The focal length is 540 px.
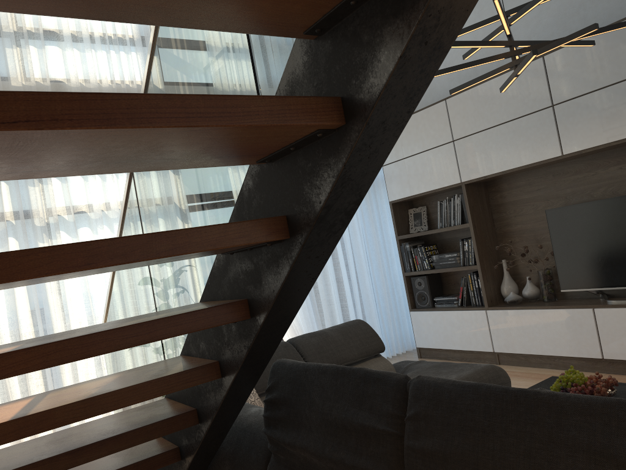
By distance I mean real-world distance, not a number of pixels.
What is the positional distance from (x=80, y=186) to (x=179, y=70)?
3273 millimetres

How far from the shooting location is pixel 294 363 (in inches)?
64.8

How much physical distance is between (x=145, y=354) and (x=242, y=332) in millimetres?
1085

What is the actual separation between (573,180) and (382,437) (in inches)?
153

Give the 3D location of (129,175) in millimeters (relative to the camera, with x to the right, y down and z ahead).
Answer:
(-733, -236, 2170)

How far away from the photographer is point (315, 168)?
106 centimetres

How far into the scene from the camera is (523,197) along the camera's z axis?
485cm

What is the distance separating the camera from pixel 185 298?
1.85 meters

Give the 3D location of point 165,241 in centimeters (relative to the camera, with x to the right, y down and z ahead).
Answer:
(-27, 1, 101)

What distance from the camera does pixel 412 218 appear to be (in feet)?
19.2

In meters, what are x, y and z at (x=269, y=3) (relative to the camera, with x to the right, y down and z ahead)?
(-0.07, -0.36, 0.83)

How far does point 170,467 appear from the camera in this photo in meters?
2.10

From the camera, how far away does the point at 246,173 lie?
138 cm

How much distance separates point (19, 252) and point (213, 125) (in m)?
0.38

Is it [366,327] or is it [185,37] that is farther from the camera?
[366,327]

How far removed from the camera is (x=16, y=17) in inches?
170

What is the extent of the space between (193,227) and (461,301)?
4.61 meters

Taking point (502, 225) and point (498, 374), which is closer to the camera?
point (498, 374)

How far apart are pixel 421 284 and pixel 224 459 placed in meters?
3.97

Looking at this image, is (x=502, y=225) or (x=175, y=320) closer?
(x=175, y=320)

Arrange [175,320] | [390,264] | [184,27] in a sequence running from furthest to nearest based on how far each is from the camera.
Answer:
[390,264] > [175,320] > [184,27]

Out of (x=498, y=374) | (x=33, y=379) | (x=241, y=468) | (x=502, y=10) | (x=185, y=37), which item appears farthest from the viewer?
(x=33, y=379)

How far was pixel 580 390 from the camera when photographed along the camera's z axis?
2.68 meters
